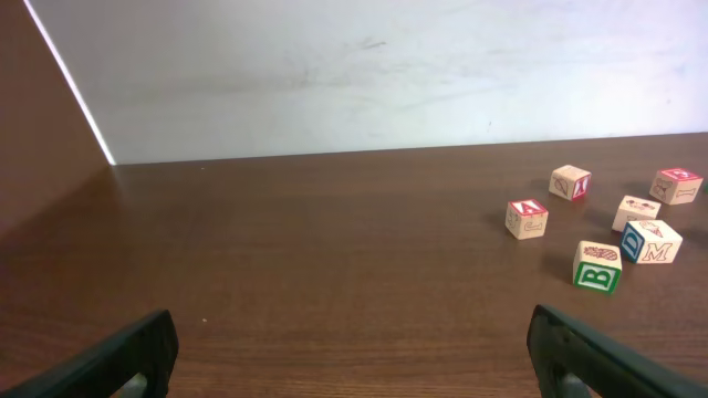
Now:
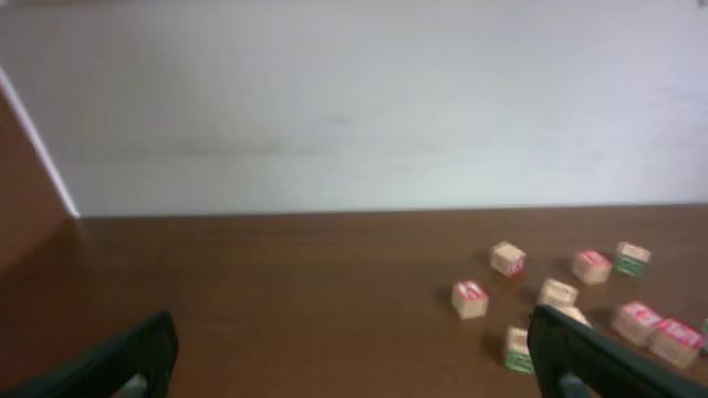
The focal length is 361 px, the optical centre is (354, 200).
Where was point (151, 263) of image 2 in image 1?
[181, 200]
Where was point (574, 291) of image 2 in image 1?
[659, 206]
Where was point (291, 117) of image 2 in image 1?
[320, 44]
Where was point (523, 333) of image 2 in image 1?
[595, 245]
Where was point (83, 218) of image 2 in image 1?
[119, 165]
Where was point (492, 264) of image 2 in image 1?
[550, 188]
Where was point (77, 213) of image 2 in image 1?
[114, 161]
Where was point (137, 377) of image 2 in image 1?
on the gripper
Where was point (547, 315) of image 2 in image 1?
on the gripper
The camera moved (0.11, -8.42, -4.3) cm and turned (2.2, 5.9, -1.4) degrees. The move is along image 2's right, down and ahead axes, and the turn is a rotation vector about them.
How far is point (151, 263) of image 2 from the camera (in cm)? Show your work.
In image 1: (181, 200)
Lens distortion: small
Without the rotation = (181, 200) rotated by (-2.2, -5.9, 1.4) degrees = (133, 209)
Disparity in y = 209 - 263 = -54 px
Pixels from centre = 209 - 200 = 9 px
Depth = (focal length * move down - pixels from centre * move ahead) / disparity = (361 * (-8.42) - 9 * (-4.3)) / (-54) = (-3039.62 - (-38.7)) / (-54) = -3000.92 / (-54) = 55.6 cm
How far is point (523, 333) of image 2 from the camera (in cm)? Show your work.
In image 1: (595, 245)
Lens distortion: small
Without the rotation = (595, 245) rotated by (-2.2, -5.9, 1.4) degrees = (544, 261)
Disparity in y = 261 - 333 = -72 px
Pixels from centre = 261 - 200 = 61 px
Depth = (focal length * move down - pixels from centre * move ahead) / disparity = (361 * (-8.42) - 61 * (-4.3)) / (-72) = (-3039.62 - (-262.3)) / (-72) = -2777.32 / (-72) = 38.6 cm
